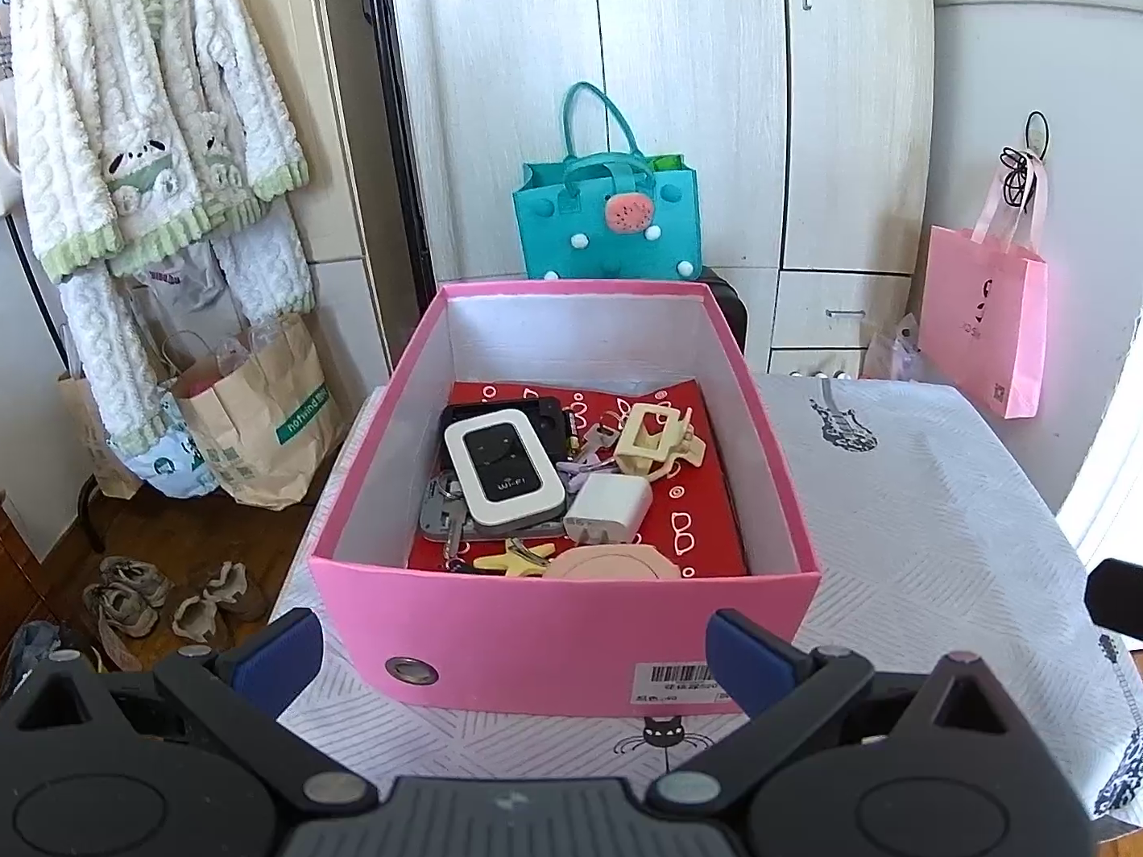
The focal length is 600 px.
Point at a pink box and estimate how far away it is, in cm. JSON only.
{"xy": [528, 647], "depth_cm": 24.6}
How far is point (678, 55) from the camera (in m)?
0.853
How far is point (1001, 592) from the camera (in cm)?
29.9
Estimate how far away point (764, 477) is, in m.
0.284
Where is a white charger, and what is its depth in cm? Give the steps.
Location: (608, 512)
Opposite edges: (576, 494), (640, 524)
Apparent span = √((640 - 576)² + (524 - 494)²) = 71 px
True span ≈ 4.4 cm
Depth = focal length × true span / apparent span = 600 × 4.4 / 71 = 37.2 cm
